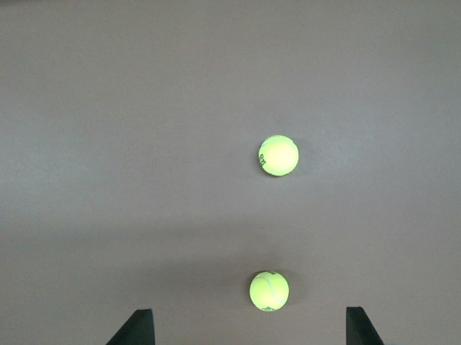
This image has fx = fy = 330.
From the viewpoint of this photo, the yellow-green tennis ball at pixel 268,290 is 53.8 cm away.
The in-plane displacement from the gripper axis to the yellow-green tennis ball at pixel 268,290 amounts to 0.9 cm right and 14.1 cm down.
